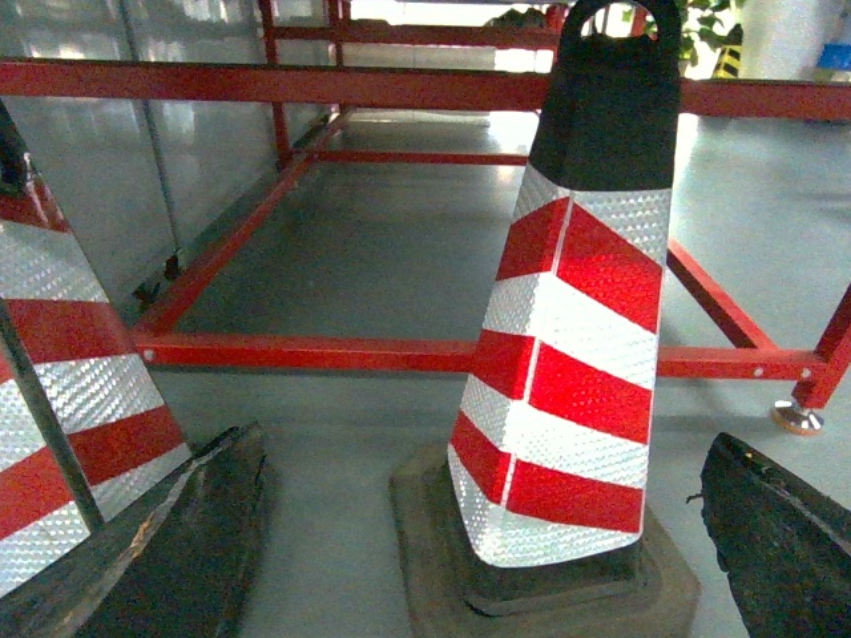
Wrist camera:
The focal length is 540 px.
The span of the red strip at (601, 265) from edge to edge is 5.4 centimetres.
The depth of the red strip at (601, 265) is 46.4 centimetres.
